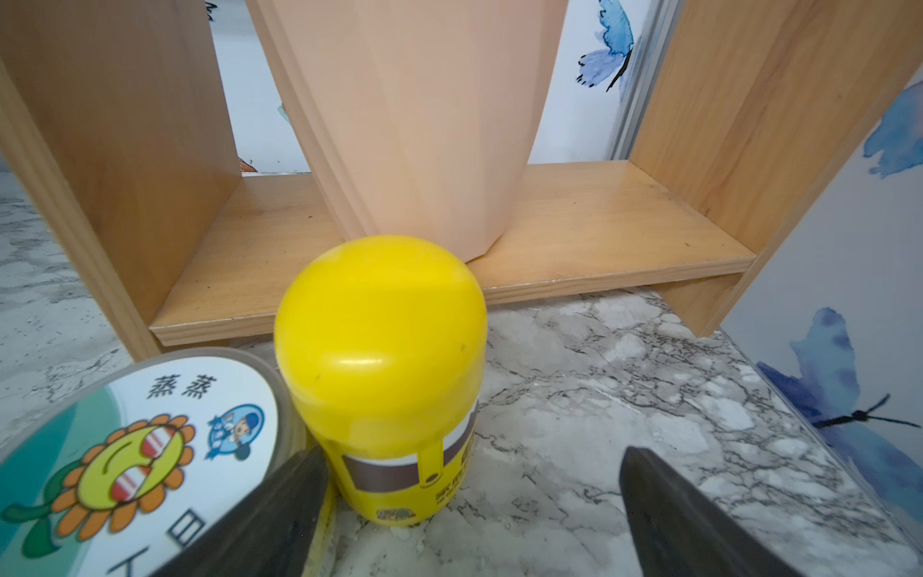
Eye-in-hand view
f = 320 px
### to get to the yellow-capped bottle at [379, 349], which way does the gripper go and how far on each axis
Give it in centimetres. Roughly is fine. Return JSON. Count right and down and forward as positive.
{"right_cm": -2, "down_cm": -3, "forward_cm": 1}

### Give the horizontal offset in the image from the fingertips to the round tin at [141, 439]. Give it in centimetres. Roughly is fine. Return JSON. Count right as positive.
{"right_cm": -10}

